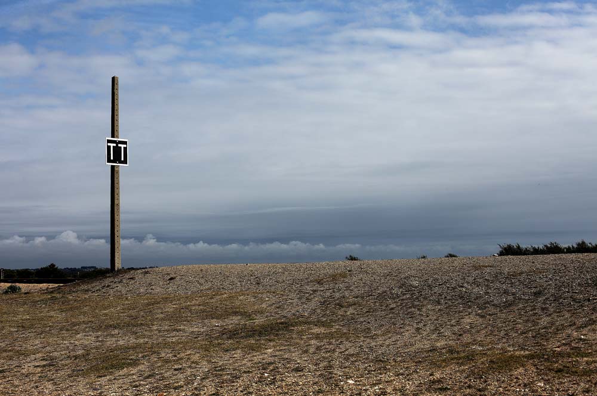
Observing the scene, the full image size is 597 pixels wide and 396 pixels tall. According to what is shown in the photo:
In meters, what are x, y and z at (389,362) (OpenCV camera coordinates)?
(1.55, 2.81, 9.74)

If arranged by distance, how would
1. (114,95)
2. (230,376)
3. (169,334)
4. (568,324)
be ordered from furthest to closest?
1. (114,95)
2. (169,334)
3. (568,324)
4. (230,376)

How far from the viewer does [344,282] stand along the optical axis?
60.3 feet

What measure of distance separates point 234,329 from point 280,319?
1428 mm

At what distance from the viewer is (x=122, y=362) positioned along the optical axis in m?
10.6

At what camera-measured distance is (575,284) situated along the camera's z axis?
48.4 feet

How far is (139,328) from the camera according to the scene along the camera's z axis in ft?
46.8

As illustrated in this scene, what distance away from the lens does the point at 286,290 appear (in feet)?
59.7

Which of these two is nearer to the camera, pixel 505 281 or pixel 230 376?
pixel 230 376

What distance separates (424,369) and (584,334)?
341cm

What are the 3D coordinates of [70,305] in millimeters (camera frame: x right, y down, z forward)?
(-7756, 3649, 19453)

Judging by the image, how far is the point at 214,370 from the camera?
968 centimetres

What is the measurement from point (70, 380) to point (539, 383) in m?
7.45

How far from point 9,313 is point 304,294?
9.62m

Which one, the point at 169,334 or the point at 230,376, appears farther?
the point at 169,334

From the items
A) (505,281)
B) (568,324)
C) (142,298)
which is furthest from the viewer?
(142,298)

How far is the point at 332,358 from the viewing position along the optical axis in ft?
33.5

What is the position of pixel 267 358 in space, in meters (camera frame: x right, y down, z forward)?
(-0.57, 2.92, 10.42)

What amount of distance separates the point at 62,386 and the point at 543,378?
24.5 feet

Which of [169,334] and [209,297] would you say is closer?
[169,334]

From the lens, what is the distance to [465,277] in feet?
56.6

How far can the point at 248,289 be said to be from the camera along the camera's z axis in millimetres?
19094

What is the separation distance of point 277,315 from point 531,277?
24.0ft
